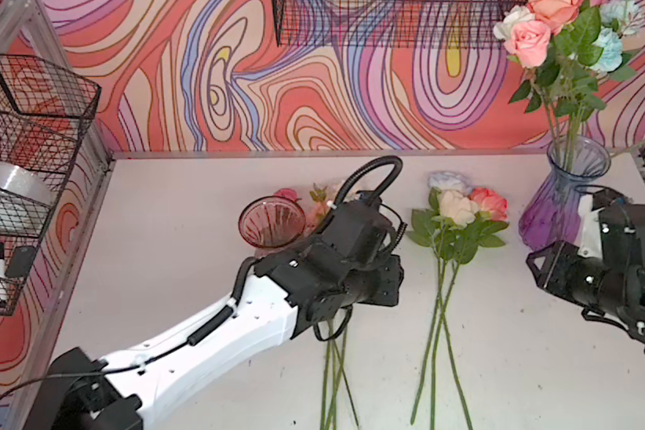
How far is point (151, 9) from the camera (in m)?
1.02
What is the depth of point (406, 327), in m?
0.98
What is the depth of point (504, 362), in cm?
93.8
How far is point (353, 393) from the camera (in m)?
0.89
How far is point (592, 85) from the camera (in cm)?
85.1
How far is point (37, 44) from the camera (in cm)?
102.2
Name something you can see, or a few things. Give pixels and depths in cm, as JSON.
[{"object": "salmon pink rose stem", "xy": [555, 1], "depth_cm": 77.9}, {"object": "silver tape roll", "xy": [0, 182], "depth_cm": 74.9}]
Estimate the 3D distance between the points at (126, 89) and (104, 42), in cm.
10.6
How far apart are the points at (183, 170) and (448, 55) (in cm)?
61.6
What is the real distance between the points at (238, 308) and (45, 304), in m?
0.68
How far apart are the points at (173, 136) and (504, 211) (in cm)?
70.9
